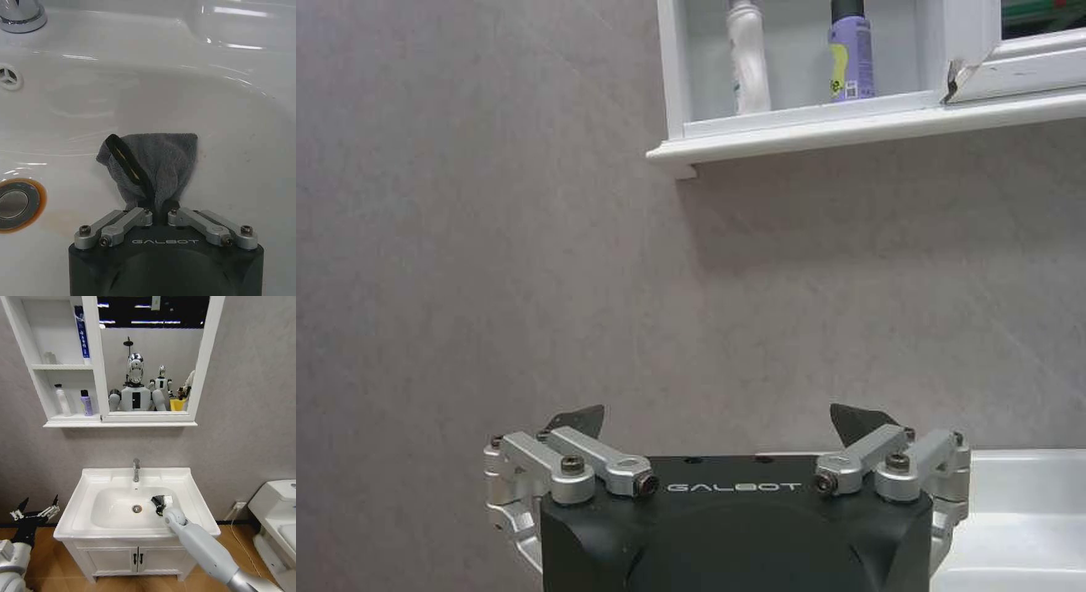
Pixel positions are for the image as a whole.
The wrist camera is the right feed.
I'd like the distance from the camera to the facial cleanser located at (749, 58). 0.520 metres
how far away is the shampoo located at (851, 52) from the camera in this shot 0.504 metres
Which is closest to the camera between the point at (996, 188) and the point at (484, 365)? The point at (996, 188)
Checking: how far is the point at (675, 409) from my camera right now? 0.658 metres
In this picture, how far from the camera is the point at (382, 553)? 0.776 metres
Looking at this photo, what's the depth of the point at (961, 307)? 0.577 metres
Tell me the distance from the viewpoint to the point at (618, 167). 0.638 metres
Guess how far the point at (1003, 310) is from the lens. 0.569 metres
